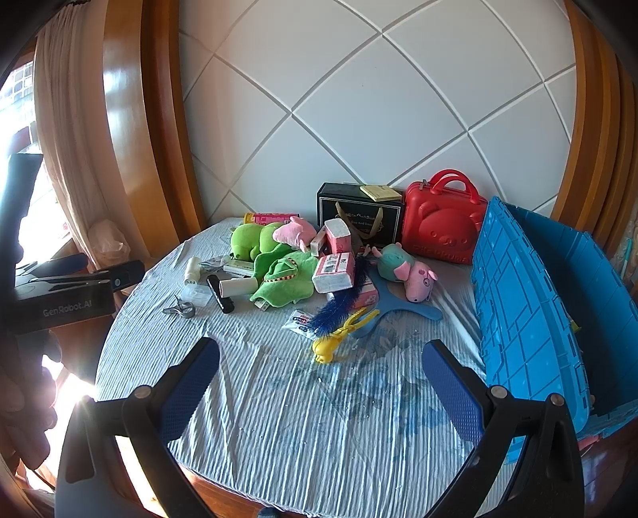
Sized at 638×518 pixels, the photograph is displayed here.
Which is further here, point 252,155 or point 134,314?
point 252,155

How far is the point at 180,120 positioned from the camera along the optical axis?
27.88 inches

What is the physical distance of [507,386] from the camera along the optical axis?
0.918ft

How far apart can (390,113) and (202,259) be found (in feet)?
2.66

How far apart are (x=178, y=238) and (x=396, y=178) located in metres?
0.96

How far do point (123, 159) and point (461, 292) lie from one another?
146.0 cm

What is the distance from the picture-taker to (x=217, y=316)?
616mm

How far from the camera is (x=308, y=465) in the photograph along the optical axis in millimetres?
342

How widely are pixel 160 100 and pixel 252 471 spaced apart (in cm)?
117.4

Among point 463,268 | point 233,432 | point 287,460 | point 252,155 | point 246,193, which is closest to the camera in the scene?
point 287,460

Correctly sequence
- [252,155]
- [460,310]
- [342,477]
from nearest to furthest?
[342,477], [460,310], [252,155]

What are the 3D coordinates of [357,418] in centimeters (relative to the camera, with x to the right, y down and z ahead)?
(7.7, 29.1, 41.4)

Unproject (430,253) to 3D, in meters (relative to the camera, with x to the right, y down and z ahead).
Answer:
(0.372, -0.056, 0.753)

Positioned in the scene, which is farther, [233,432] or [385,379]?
[385,379]

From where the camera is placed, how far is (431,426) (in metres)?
0.38

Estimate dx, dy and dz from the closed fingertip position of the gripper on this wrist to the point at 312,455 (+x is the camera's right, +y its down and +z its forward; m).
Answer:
(-0.011, 0.304, 0.229)

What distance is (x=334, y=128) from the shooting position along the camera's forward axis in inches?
28.56

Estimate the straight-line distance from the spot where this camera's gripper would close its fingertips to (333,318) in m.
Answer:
0.41

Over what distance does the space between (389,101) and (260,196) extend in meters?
0.62

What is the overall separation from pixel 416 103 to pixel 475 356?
0.76 metres

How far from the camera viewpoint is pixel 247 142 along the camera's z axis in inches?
32.15

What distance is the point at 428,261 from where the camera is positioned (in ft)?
2.52

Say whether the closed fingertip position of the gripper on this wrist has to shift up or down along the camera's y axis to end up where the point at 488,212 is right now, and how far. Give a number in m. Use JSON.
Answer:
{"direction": "up", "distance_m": 0.186}

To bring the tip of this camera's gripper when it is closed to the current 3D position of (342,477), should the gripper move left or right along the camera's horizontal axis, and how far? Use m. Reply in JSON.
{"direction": "right", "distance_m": 0.042}

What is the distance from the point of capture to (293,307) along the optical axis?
0.64 metres

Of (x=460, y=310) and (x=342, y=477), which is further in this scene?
(x=460, y=310)

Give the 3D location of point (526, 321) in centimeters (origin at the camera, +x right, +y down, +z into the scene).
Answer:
(32.8, 8.1, 27.8)
